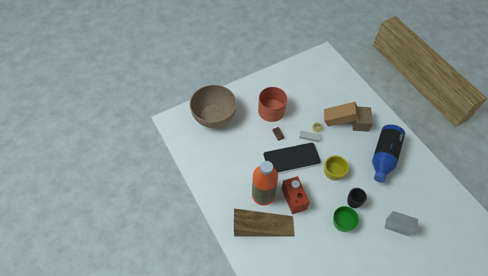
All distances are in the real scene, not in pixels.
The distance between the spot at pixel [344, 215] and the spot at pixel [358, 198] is 7 centimetres.
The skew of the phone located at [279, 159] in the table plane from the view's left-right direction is 13 degrees.
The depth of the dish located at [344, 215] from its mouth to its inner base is 2 centimetres.
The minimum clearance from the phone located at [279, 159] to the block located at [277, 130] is 3 centimetres.
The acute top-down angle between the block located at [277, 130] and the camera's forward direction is 24 degrees.
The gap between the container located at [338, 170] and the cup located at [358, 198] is 5 centimetres.
